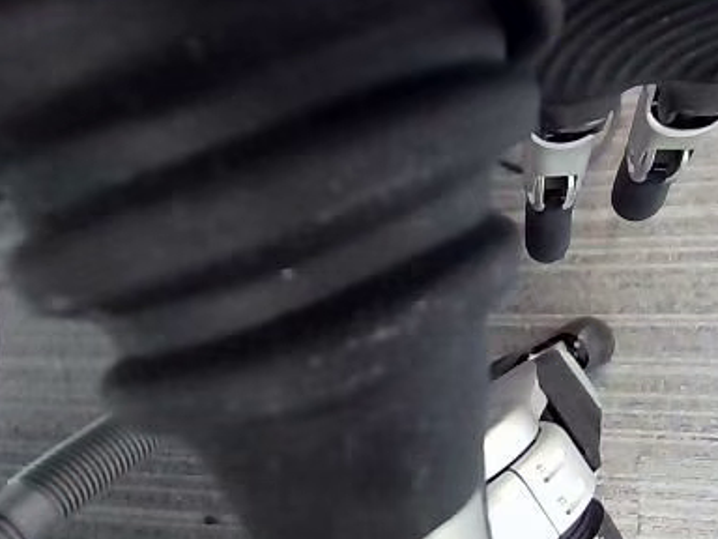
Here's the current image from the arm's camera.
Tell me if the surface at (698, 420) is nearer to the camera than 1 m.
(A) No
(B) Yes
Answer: (B)
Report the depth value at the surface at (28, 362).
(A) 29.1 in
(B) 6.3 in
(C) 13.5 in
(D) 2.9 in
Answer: (A)
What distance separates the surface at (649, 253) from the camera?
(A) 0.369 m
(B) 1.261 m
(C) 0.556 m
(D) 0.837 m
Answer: (C)
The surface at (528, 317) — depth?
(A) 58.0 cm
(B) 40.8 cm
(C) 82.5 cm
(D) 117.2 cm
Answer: (A)
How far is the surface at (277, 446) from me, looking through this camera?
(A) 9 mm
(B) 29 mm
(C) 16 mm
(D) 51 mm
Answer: (D)
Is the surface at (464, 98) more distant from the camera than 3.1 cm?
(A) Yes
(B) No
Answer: (A)
